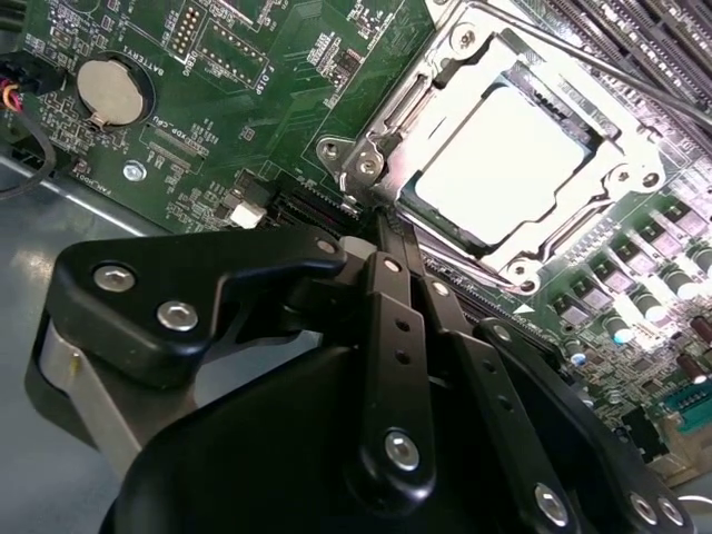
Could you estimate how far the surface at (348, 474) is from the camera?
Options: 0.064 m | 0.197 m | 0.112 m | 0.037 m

0.064 m

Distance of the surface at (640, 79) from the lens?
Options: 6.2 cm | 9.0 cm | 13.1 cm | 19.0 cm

13.1 cm

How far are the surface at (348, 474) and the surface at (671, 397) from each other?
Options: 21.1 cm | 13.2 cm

21.1 cm

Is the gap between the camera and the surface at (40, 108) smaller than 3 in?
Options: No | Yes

No

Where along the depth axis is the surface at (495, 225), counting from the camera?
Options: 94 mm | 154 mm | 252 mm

154 mm

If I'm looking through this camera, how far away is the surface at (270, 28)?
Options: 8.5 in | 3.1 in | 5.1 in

5.1 in

